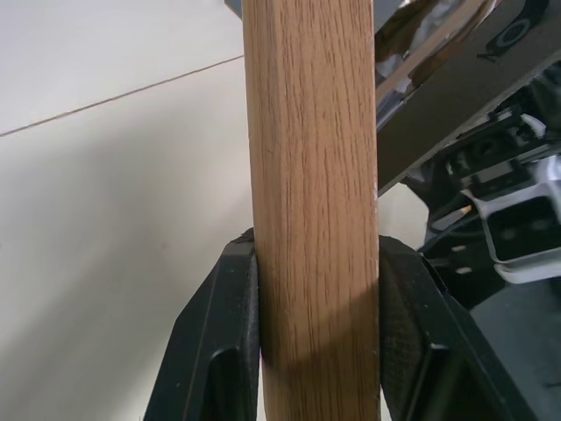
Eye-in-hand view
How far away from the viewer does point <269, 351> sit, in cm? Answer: 8.1 centimetres.
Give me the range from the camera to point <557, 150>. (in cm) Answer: 19.3 centimetres.
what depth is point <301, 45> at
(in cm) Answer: 7.9 centimetres.
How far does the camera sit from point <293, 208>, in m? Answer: 0.076 metres.
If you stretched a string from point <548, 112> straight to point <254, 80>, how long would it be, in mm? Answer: 193 millimetres.
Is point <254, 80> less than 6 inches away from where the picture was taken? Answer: Yes.
